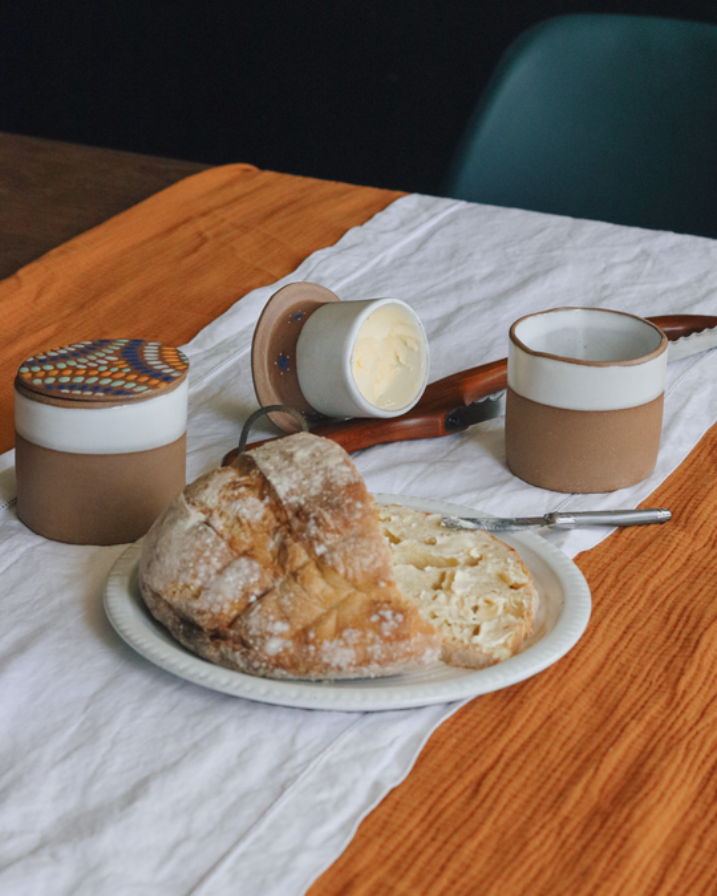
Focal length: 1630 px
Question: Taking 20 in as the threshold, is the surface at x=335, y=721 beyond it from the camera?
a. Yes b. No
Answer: a

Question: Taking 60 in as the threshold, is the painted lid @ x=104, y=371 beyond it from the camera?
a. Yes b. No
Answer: b

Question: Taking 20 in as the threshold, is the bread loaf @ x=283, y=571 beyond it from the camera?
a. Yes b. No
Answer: a

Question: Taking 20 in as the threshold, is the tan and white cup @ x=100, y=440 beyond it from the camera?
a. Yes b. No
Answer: a

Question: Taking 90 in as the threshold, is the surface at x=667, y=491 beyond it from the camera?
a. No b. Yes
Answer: a

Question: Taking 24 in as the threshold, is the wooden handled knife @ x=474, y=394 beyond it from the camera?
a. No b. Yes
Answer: b

